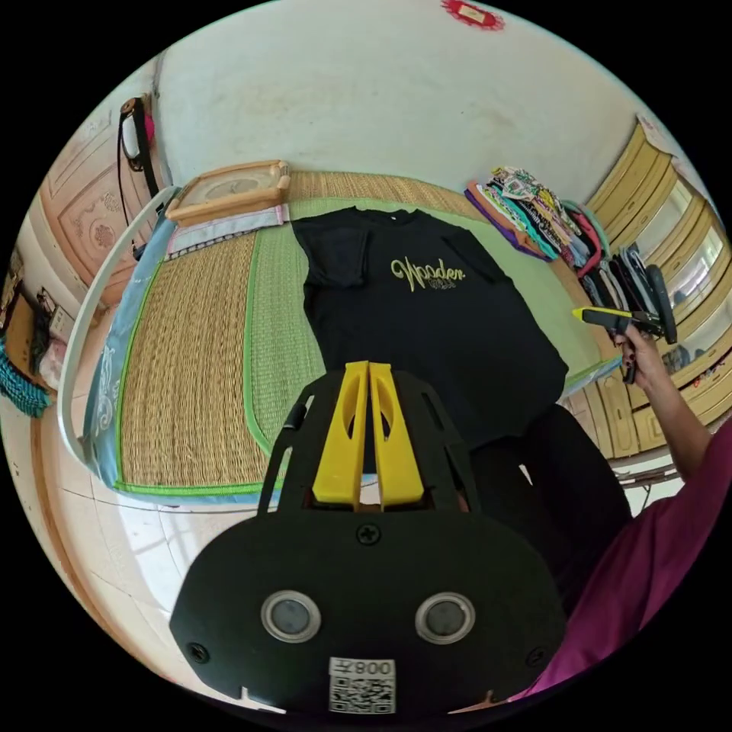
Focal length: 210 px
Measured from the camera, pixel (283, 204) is 64.4 centimeters away.
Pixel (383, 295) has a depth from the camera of 54.6 centimeters.
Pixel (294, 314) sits 47.9 centimeters from the camera.
